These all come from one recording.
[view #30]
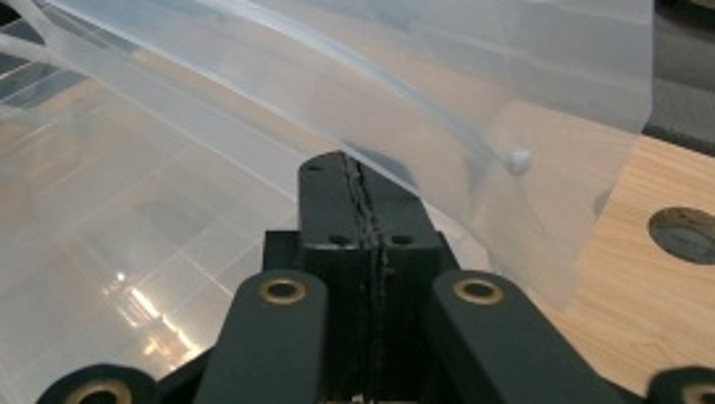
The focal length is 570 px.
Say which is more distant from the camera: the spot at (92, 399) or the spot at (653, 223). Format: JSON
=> {"estimate": "spot at (653, 223)"}
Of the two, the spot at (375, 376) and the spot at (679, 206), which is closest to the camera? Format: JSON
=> {"estimate": "spot at (375, 376)"}
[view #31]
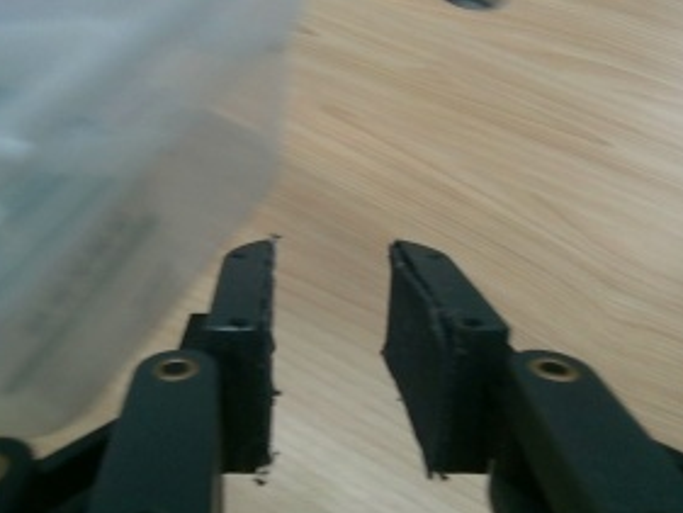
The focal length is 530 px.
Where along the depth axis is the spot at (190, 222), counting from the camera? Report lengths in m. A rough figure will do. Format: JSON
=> {"estimate_m": 0.19}
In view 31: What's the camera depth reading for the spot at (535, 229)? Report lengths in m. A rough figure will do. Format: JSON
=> {"estimate_m": 0.26}
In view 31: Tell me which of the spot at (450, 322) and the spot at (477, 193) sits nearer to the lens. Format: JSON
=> {"estimate": "spot at (450, 322)"}
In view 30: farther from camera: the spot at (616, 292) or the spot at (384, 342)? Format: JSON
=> {"estimate": "spot at (616, 292)"}
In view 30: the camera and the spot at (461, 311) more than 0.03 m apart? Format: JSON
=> {"estimate": true}
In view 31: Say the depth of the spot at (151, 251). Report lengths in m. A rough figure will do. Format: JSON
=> {"estimate_m": 0.18}
